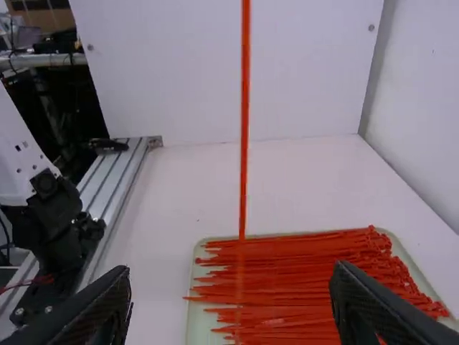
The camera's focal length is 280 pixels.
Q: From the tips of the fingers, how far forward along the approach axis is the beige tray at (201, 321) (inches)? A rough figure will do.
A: 8 inches from the fingertips.
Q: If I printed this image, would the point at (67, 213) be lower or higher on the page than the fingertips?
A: In the image, the point at (67, 213) appears higher than the fingertips.
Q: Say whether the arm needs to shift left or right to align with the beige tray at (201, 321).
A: From what I can see, left.
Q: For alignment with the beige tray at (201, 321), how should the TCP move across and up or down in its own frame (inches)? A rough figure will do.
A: Go 2 inches to the left and 12 inches down.
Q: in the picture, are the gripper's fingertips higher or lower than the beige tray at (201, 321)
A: In the picture, the gripper's fingertips appear higher than the beige tray at (201, 321).
